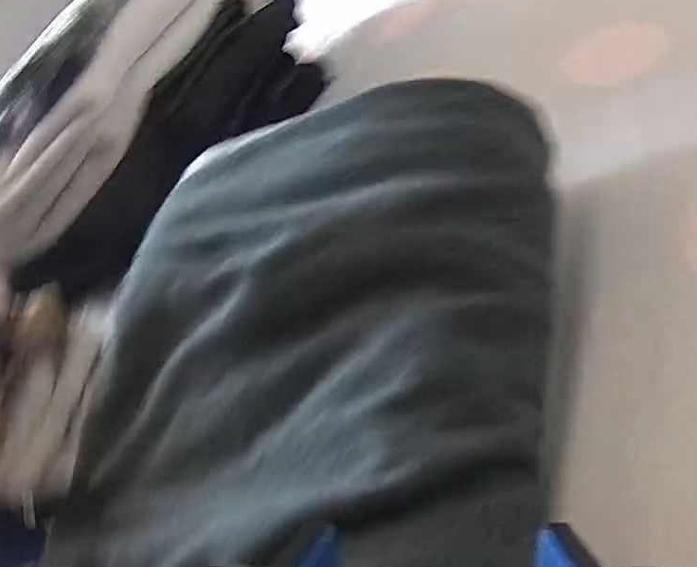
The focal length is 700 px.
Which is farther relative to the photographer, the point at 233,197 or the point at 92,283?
the point at 92,283

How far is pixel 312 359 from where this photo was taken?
252 mm

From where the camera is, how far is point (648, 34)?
389mm

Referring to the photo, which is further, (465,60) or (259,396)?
(465,60)

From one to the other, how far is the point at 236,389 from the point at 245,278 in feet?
0.148

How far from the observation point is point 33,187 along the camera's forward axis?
49.1 cm

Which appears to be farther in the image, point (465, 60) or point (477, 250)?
point (465, 60)

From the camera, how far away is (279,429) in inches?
9.47

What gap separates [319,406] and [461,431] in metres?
0.052

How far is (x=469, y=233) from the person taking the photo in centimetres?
25.9

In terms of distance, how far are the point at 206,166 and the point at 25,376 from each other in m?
0.242

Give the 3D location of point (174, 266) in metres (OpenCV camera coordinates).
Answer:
(-0.079, -0.009, 0.316)

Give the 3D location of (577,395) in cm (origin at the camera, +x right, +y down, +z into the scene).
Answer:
(8.3, 4.0, 24.7)

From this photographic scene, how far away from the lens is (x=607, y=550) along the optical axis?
0.199m

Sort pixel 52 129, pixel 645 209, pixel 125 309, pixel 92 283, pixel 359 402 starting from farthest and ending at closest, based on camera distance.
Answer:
pixel 92 283 → pixel 52 129 → pixel 125 309 → pixel 645 209 → pixel 359 402

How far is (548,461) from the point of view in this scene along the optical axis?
0.772 ft

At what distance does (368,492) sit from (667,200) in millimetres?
186

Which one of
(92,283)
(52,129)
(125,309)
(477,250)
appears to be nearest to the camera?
(477,250)

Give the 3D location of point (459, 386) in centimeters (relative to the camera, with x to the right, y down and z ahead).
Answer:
(3.5, 3.2, 22.1)

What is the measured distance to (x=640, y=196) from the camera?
11.72 inches

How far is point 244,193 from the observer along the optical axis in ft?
1.027

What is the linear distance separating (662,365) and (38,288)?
1.838 feet

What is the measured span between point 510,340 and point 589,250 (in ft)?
0.270
